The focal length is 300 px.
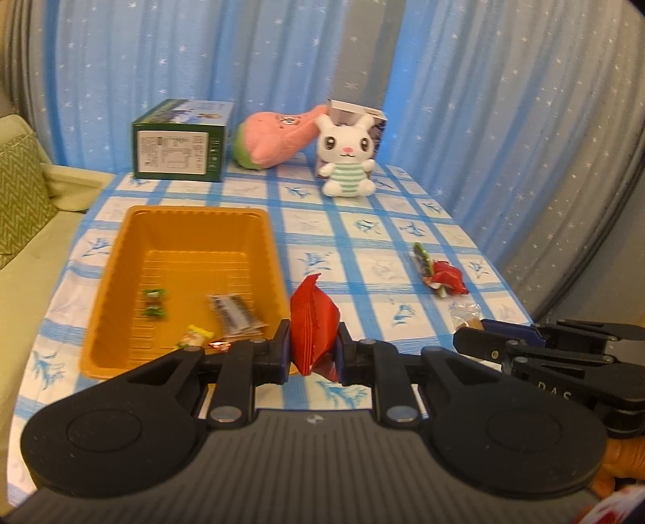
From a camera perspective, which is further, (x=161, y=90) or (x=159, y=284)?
(x=161, y=90)

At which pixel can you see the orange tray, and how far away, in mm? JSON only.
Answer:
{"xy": [121, 250], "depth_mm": 325}

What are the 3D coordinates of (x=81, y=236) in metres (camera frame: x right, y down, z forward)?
(-0.387, -0.031, 0.391)

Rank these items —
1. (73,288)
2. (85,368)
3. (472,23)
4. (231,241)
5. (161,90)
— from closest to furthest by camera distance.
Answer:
1. (85,368)
2. (73,288)
3. (231,241)
4. (472,23)
5. (161,90)

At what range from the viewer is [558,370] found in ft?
0.342

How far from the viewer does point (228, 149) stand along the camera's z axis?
2.242 feet

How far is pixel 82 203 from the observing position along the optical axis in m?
0.912

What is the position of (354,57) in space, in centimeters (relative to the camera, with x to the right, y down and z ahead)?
(11.0, -54.2, 69.4)

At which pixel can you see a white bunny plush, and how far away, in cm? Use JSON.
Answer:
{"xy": [347, 161], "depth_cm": 62.1}

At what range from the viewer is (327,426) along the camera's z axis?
0.186ft

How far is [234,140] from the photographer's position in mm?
667

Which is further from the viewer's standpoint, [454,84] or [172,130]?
[454,84]

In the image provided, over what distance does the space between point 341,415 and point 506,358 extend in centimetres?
13.7

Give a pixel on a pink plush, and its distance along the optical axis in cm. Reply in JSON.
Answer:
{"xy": [274, 139], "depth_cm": 63.7}

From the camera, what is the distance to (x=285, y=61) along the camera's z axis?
0.776 meters

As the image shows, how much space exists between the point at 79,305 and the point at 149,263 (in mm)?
126

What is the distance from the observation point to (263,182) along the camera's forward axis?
0.650 metres

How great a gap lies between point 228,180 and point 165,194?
0.146m

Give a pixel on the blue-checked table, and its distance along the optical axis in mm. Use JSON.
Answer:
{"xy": [363, 226], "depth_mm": 593}

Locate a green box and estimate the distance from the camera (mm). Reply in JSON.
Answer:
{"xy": [182, 147], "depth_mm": 547}

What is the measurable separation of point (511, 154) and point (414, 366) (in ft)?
3.611

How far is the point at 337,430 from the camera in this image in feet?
0.183

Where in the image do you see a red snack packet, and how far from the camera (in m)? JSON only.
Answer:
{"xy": [313, 323], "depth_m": 0.125}
